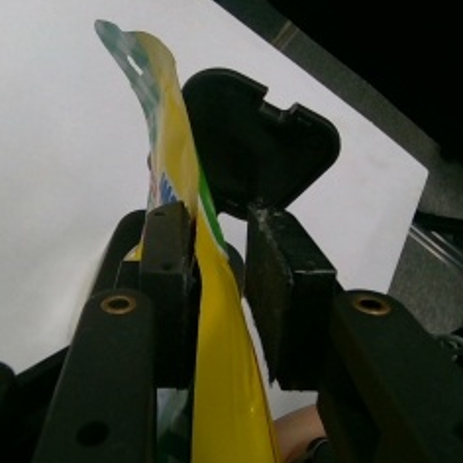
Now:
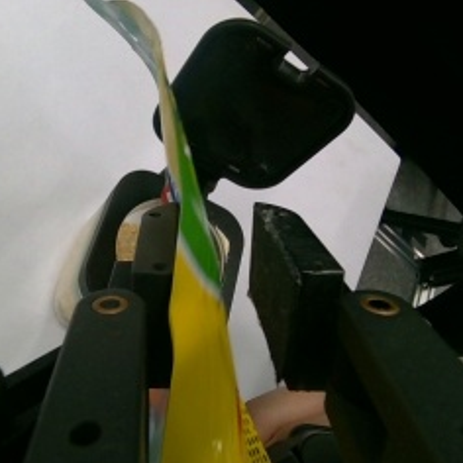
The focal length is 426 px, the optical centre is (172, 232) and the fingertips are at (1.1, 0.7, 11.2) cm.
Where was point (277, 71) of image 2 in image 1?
[258, 112]
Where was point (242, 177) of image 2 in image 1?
[240, 210]
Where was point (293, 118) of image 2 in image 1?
[280, 155]
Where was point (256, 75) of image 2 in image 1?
[238, 117]
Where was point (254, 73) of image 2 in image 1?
[236, 115]
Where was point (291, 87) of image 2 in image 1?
[274, 126]
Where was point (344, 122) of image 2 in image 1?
[331, 156]
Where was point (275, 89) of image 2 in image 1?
[259, 128]
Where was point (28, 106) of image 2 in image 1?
[43, 149]
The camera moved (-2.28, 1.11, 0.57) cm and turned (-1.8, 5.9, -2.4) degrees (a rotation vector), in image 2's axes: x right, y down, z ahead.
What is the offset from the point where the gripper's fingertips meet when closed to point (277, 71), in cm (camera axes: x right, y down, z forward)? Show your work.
In image 1: (258, 112)
Lens distortion: small
With the camera's turn undone = (258, 112) rotated by (1.8, -5.9, 2.4) degrees = (219, 102)
Parallax in x = 219 − 277 = -58 px
Pixels from centre = 219 − 172 = 47 px
Depth = (focal length × move right − pixels from centre × move ahead) ÷ parallax = (426 × (-2.28) − 47 × 0.57) ÷ (-58) = (-971.28 − 26.79) ÷ (-58) = -998.07 ÷ (-58) = 17.2 cm
Right of the camera = (x − centre x) × depth ÷ focal length = (277 − 172) × 17.2 ÷ 426 = 4.2 cm
Down from the camera = (y − centre y) × depth ÷ focal length = (71 − 232) × 17.2 ÷ 426 = -6.5 cm
Offset = (right, down, depth) − fingertips = (4.2, -6.5, 17.2) − (1.1, 0.7, 11.2) = (3.1, -7.2, 6.0) cm
Between the fingers? no
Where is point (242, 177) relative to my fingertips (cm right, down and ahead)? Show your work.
In image 1: (240, 210)
Lens distortion: small
With the camera's turn undone = (240, 210) rotated by (1.8, -5.9, 2.4) degrees = (197, 199)
Parallax in x = 197 − 242 = -45 px
Pixels from centre = 197 − 172 = 25 px
Depth = (focal length × move right − pixels from centre × move ahead) ÷ parallax = (426 × (-2.28) − 25 × 0.57) ÷ (-45) = (-971.28 − 14.25) ÷ (-45) = -985.53 ÷ (-45) = 21.9 cm
Right of the camera = (x − centre x) × depth ÷ focal length = (242 − 172) × 21.9 ÷ 426 = 3.6 cm
Down from the camera = (y − centre y) × depth ÷ focal length = (177 − 232) × 21.9 ÷ 426 = -2.8 cm
Offset = (right, down, depth) − fingertips = (3.6, -2.8, 21.9) − (1.1, 0.7, 11.2) = (2.5, -3.5, 10.7) cm
Between the fingers? no
